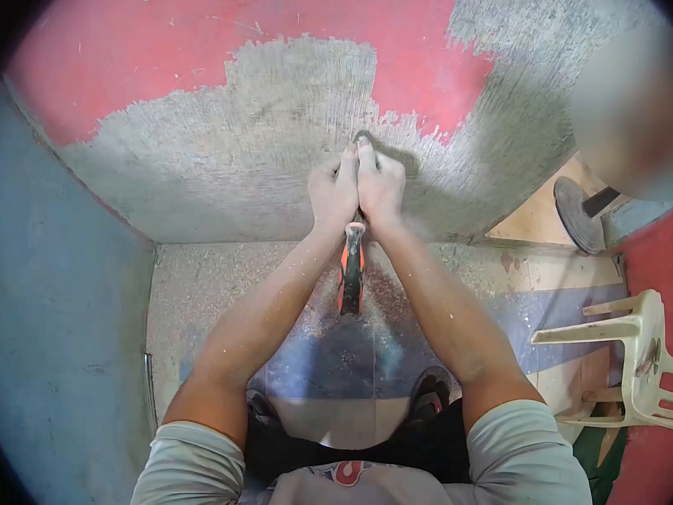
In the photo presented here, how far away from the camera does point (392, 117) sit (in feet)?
1.091

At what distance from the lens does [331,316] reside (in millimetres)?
703

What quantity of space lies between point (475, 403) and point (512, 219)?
0.764 m

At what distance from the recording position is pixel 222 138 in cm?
35.9

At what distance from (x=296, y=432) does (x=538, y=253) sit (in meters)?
1.025

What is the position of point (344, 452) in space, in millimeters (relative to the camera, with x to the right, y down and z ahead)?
(14, 574, 579)

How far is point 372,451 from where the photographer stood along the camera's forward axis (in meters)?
0.591

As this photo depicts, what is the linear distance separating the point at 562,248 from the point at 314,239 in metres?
1.020

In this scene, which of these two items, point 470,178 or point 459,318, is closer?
point 459,318

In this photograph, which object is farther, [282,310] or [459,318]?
[282,310]

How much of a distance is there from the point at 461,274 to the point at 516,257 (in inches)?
9.90

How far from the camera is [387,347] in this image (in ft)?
2.229

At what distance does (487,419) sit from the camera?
0.587ft

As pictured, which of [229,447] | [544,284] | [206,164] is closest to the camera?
[229,447]

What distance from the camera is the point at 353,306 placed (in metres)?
0.333

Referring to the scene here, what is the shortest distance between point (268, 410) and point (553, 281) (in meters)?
1.081

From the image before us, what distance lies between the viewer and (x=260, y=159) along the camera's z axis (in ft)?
1.376

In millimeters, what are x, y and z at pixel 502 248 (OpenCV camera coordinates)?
(581, -20, 776)

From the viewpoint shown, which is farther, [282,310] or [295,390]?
[295,390]

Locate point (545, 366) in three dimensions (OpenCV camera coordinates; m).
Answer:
(0.738, 0.402, 0.626)

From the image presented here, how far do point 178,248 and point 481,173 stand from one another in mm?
893

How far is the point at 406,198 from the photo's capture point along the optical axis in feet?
1.797

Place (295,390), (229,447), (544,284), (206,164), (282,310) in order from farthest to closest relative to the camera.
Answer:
(544,284)
(295,390)
(206,164)
(282,310)
(229,447)
